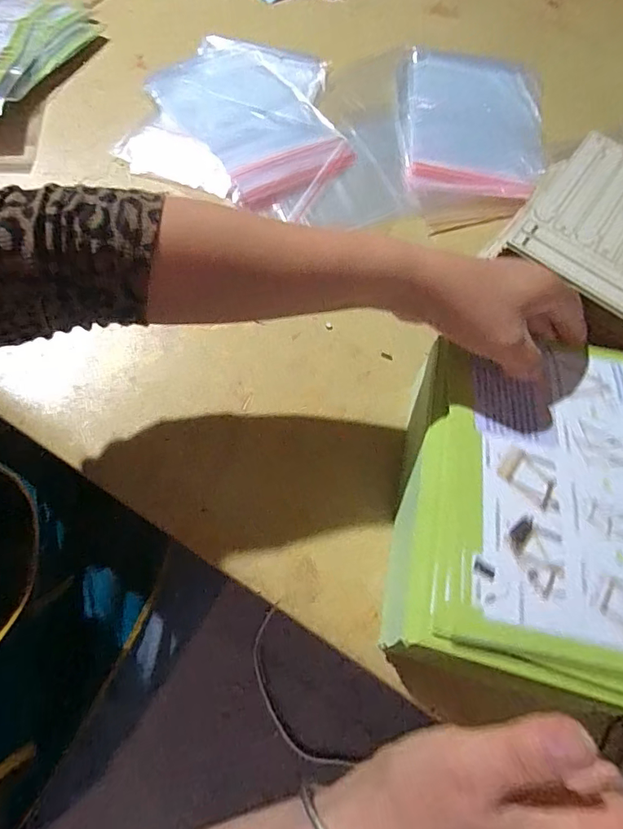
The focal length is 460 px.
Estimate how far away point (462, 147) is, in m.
0.56
